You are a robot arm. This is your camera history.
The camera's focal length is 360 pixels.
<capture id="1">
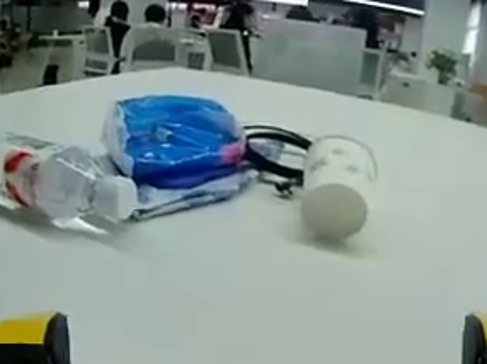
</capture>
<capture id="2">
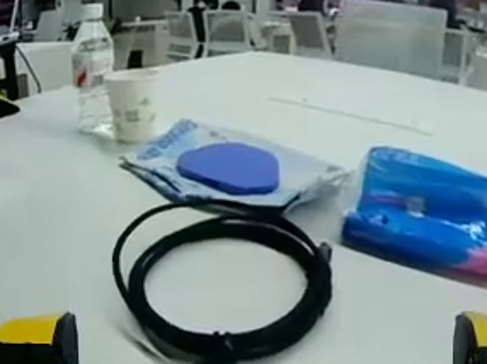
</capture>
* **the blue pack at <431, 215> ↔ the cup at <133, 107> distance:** 33.8 centimeters.
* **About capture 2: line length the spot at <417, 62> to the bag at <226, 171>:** 125.0 centimeters.
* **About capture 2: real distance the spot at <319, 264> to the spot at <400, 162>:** 10.9 centimeters.
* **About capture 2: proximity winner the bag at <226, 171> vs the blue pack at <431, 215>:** The blue pack.
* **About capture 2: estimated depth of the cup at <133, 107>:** 41.0 centimeters.
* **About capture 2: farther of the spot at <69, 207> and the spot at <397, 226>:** The spot at <69, 207>.
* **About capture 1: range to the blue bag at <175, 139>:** 35.9 centimeters.
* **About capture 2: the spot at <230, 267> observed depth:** 23.8 centimeters.
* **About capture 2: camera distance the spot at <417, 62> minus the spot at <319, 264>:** 103.8 centimeters.
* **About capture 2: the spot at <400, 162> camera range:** 26.3 centimeters.
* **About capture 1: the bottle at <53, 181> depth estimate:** 25.0 centimeters.
